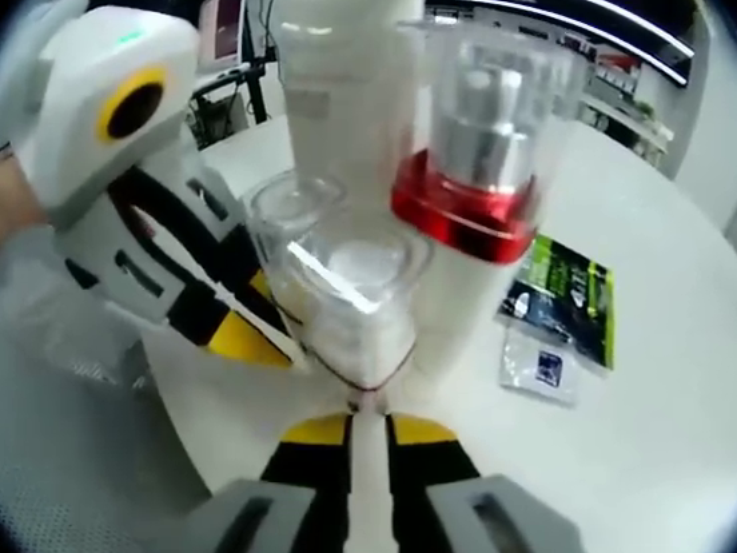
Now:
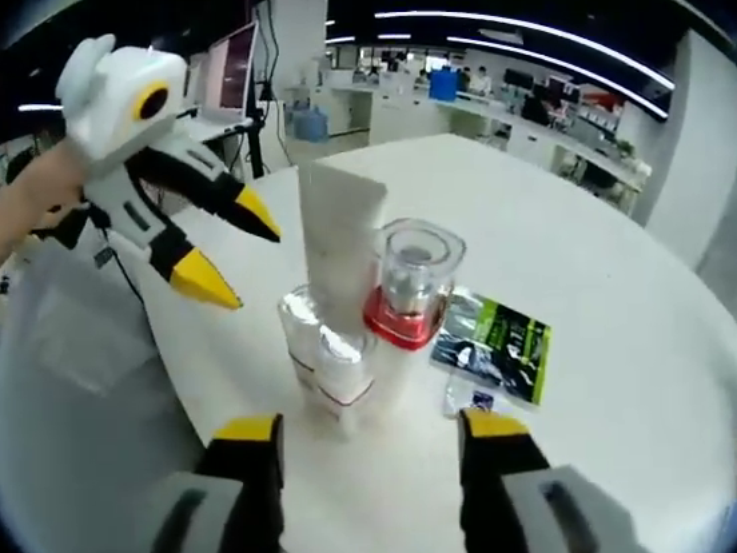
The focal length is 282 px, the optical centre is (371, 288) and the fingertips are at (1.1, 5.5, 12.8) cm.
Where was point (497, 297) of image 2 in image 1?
[549, 234]
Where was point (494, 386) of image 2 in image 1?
[562, 344]
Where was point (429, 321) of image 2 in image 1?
[519, 198]
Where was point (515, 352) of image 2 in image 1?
[580, 300]
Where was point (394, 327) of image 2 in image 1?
[464, 212]
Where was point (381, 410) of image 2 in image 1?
[419, 384]
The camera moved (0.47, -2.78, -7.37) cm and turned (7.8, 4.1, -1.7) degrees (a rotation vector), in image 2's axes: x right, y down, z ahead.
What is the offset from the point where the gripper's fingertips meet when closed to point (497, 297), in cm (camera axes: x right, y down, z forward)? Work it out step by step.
Same point in image 1: (549, 234)
Lens distortion: too large to triangulate
Depth ≈ 33.4 cm
Right of the camera ≈ 16.0 cm
Down from the camera ≈ 1.1 cm
From the fingertips = (right, down, depth) - fingertips = (16.0, 1.1, 33.4) - (1.1, 5.5, 12.8) = (14.9, -4.4, 20.6) cm
Between the fingers? no
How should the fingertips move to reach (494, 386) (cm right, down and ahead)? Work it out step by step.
Same point in image 1: (562, 344)
Lens distortion: too large to triangulate
Depth ≈ 24.1 cm
Right of the camera ≈ 11.8 cm
Down from the camera ≈ 9.5 cm
From the fingertips = (right, down, depth) - fingertips = (11.8, 9.5, 24.1) - (1.1, 5.5, 12.8) = (10.7, 4.0, 11.3) cm
Between the fingers? no
